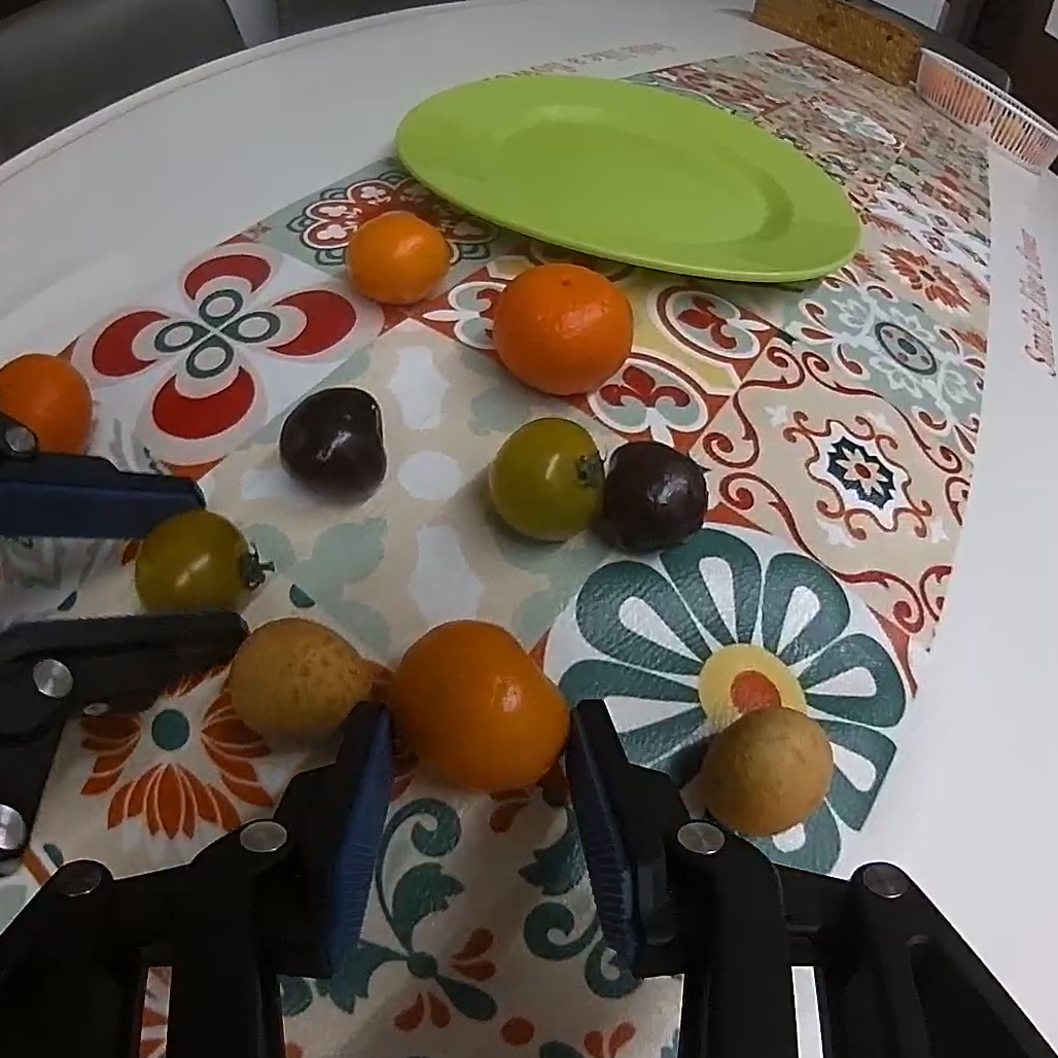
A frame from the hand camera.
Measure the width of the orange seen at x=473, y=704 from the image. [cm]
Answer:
~3 centimeters
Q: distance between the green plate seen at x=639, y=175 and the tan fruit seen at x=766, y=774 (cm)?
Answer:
~27 centimeters
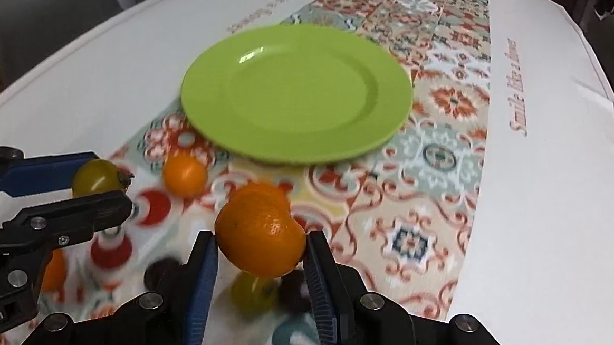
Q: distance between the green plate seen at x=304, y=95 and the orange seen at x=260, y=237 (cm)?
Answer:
~22 centimeters
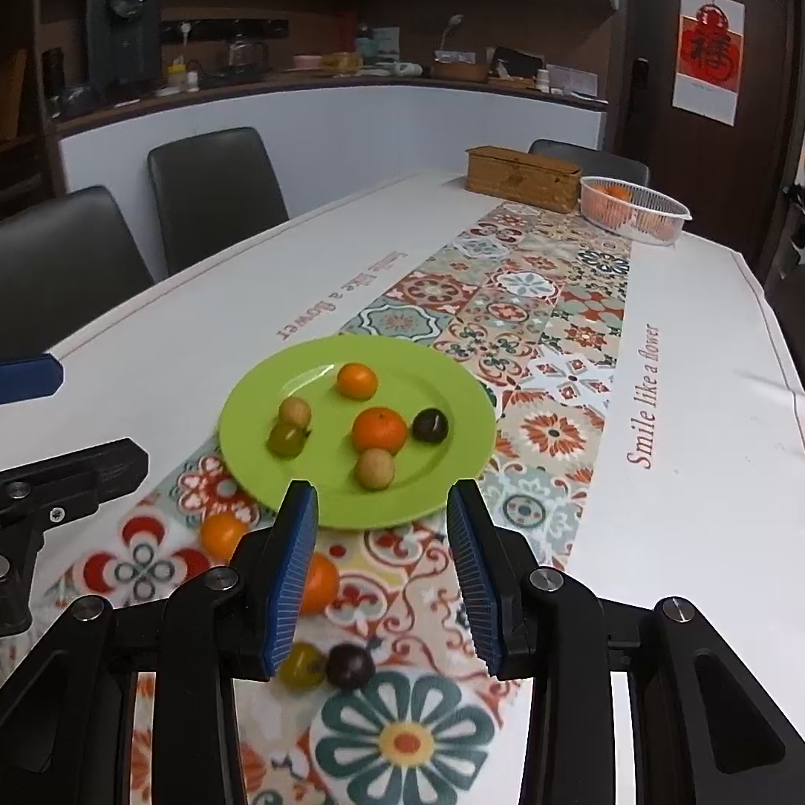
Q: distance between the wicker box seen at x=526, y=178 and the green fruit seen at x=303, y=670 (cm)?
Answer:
~98 centimeters
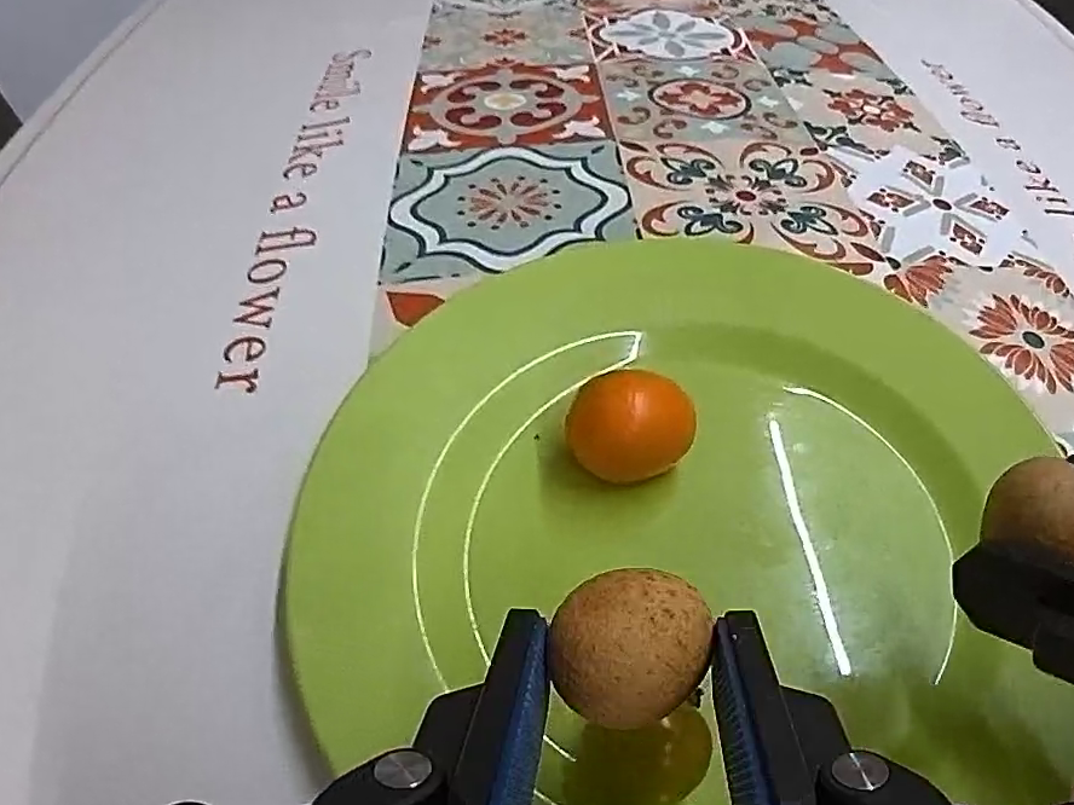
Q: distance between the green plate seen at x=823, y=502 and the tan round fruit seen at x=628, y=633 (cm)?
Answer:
~11 centimeters
